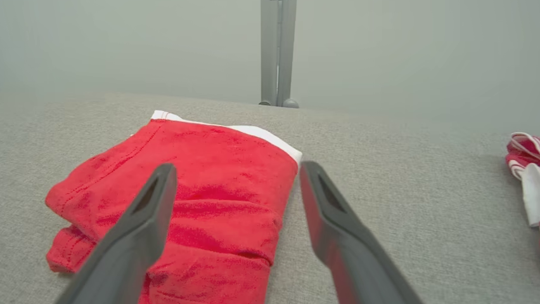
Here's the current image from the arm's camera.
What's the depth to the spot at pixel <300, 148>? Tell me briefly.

Maybe 33.1 centimeters.

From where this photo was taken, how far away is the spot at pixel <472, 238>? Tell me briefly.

Roughly 24.6 centimeters from the viewpoint.

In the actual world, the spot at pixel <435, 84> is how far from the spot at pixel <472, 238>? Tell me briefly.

About 46.0 centimeters apart.

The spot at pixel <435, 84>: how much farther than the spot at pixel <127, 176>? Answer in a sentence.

That's about 41.3 centimeters.

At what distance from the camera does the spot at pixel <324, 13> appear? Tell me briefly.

Looks like 59.7 centimeters.

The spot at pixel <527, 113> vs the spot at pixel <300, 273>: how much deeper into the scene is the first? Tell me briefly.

Approximately 41.5 centimeters.

